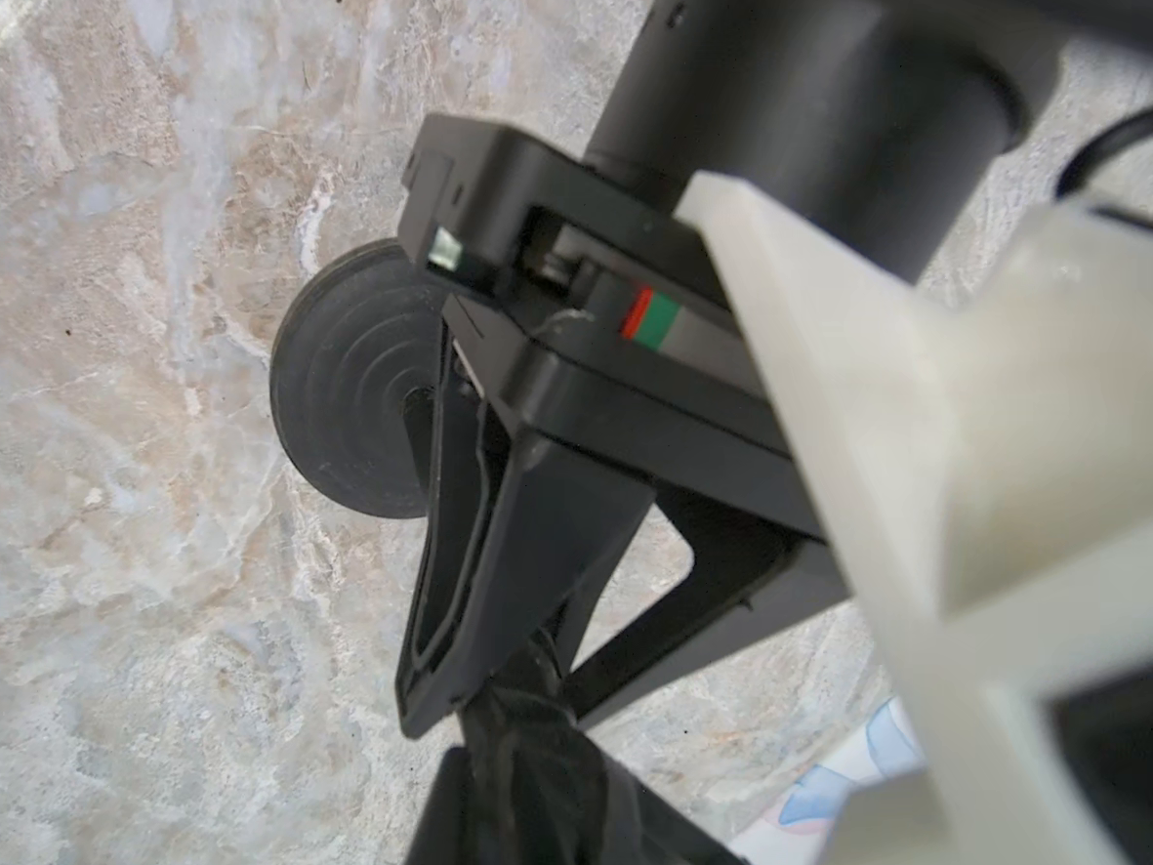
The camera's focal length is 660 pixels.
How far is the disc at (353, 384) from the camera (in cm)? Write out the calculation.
True size ≈ 10.4 cm
Opposite edges: (342, 504), (366, 244)
Size in pixels = √((366 - 342)² + (504 - 244)²) = 261 px
Depth = focal length × true size / size in pixels = 660 × 10.4 / 261 = 26.3 cm
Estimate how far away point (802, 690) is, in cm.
47.5
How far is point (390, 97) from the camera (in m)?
0.23
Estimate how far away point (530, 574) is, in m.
0.11
